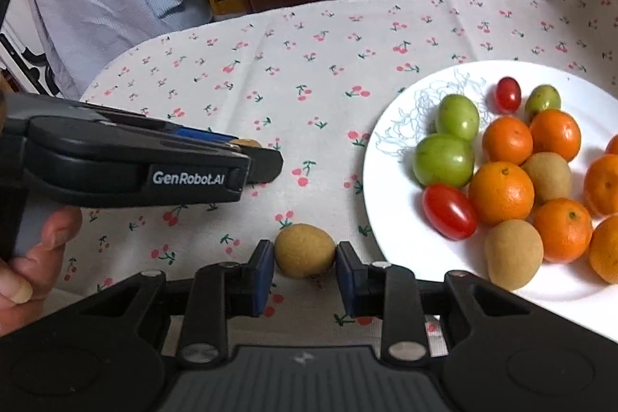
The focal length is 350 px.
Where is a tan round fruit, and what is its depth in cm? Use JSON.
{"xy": [306, 248], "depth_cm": 13.2}
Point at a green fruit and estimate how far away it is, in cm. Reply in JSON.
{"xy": [443, 158], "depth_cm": 16.1}
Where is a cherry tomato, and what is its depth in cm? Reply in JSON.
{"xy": [448, 207], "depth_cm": 15.2}
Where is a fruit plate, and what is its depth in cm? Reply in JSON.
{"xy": [572, 291], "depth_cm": 12.1}
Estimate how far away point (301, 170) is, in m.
0.215
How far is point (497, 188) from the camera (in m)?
0.142
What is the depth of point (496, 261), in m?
0.127
